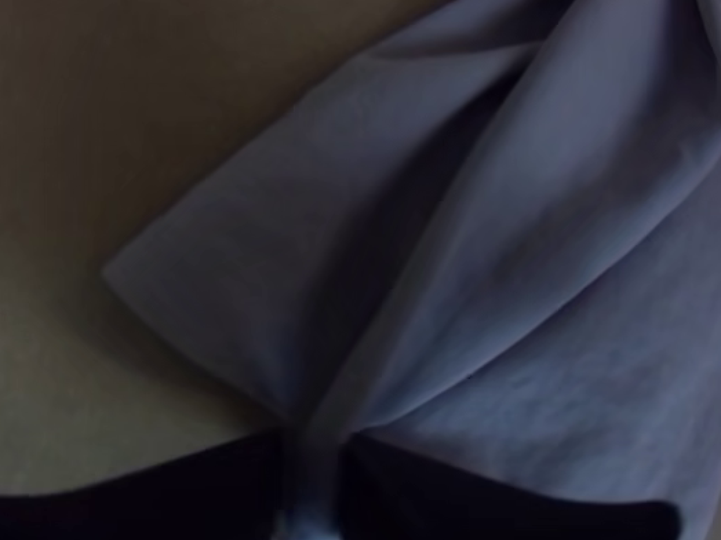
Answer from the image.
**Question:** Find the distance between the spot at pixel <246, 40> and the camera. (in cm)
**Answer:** Around 13.9 centimeters.

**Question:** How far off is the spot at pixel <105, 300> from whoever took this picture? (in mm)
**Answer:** Looks like 118 millimeters.

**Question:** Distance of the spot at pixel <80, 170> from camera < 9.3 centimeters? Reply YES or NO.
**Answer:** NO

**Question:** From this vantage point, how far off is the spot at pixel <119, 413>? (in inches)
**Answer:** 4.4 inches.

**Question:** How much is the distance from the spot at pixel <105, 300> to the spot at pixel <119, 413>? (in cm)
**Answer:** Estimated: 3.2 centimeters.

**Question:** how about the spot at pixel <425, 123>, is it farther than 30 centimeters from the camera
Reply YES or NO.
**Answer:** NO

